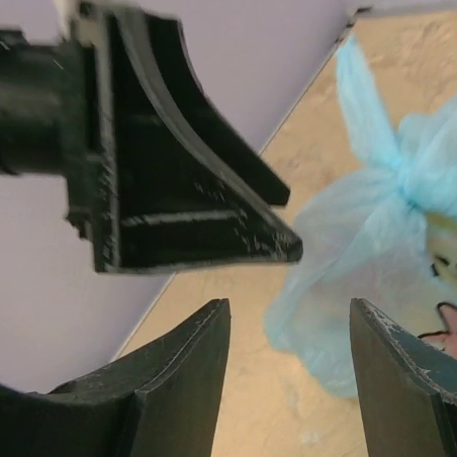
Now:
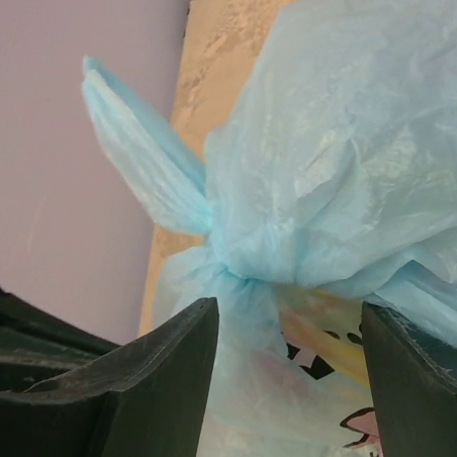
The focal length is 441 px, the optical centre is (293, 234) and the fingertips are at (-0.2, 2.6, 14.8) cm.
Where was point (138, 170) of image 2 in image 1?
[357, 116]
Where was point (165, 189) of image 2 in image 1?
[371, 133]
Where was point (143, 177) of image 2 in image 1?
[359, 121]
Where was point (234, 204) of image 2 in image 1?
[431, 152]
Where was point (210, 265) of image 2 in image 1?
[391, 183]
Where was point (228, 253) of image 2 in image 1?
[410, 179]
